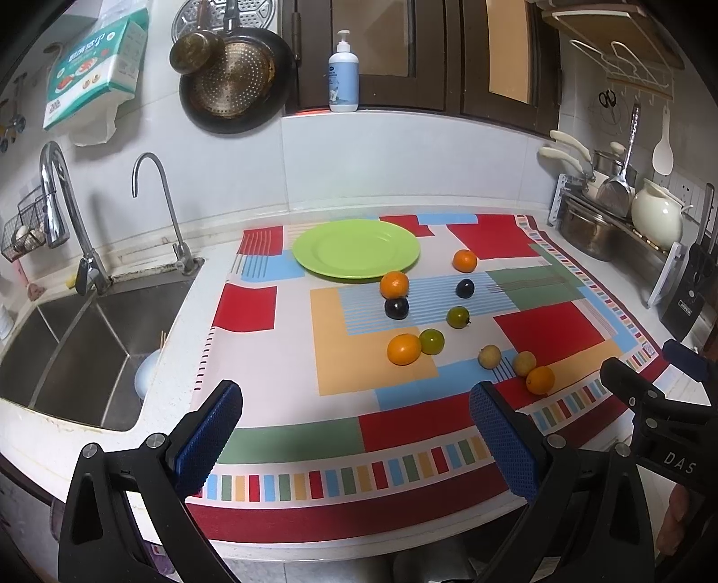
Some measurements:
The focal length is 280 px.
> Can you tell how far the surface at 532,248 is from the camera?
a. 150.1 cm b. 105.2 cm c. 51.6 cm d. 73.7 cm
c.
> Which is closest to the camera between the surface at 404,170 and the surface at 433,282?
a. the surface at 433,282 b. the surface at 404,170
a.
> Am I right that the surface at 276,387 is closer to the camera than the surface at 153,147, or not?
a. No b. Yes
b.
